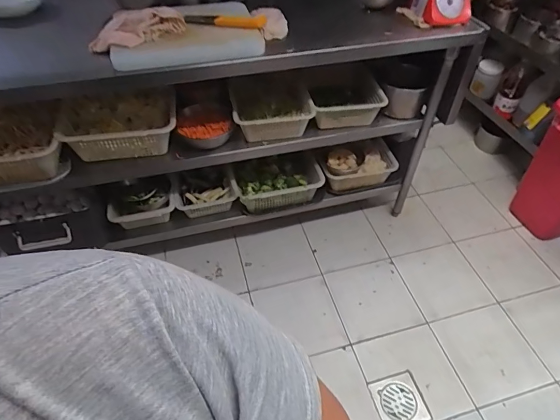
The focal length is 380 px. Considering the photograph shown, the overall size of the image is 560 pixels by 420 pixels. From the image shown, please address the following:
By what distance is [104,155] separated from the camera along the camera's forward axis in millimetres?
1225

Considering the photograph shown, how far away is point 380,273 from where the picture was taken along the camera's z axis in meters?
1.54

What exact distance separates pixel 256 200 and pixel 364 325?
0.61 metres

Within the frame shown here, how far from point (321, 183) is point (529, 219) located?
0.99 metres

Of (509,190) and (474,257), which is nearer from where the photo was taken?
(474,257)

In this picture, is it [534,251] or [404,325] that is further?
[534,251]

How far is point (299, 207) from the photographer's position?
5.004ft

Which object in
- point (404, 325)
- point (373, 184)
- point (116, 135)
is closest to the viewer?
point (116, 135)

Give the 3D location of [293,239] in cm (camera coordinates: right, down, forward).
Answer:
(6.0, 13.0, 167.0)

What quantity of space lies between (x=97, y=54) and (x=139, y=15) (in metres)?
0.16

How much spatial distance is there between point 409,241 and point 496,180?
2.068 ft

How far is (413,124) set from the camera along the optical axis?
4.586 feet

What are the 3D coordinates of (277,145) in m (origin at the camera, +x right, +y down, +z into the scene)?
(-0.008, -0.218, 1.286)

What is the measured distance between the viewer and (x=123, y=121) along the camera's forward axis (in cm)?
133.6

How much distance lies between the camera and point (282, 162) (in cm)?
156.1

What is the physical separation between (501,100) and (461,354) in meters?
1.27

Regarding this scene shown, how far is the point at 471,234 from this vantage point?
168.9 centimetres

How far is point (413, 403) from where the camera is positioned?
4.042ft

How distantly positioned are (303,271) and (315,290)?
0.11 meters

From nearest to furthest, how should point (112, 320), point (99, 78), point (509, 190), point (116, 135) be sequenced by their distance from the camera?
point (112, 320) < point (99, 78) < point (116, 135) < point (509, 190)

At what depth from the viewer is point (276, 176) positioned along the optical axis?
62.79 inches

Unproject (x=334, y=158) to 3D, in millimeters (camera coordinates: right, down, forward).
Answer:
(216, -204, 1517)

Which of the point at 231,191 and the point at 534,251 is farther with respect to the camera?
the point at 534,251
